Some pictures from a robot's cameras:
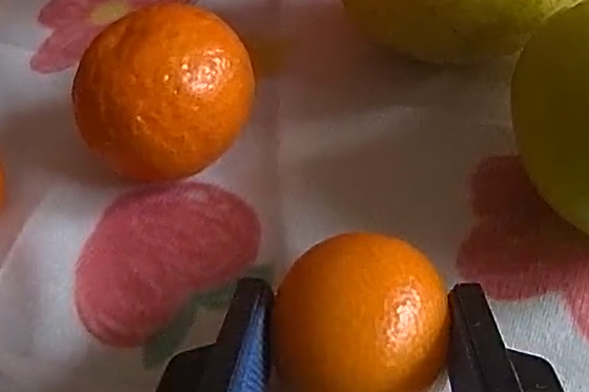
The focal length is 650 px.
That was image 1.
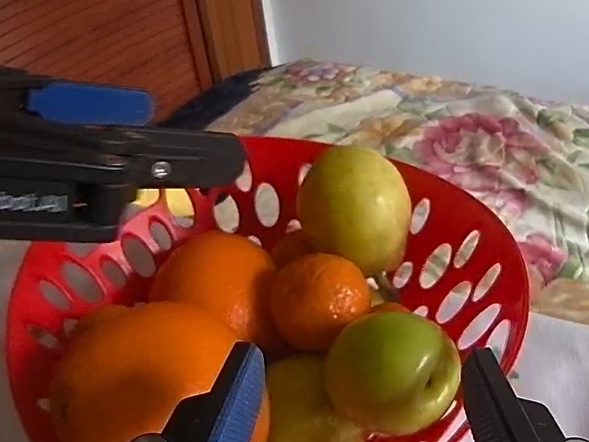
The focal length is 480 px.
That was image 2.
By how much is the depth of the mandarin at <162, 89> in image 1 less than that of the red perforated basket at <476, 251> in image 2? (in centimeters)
8.3
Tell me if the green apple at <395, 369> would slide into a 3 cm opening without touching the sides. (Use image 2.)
Nope
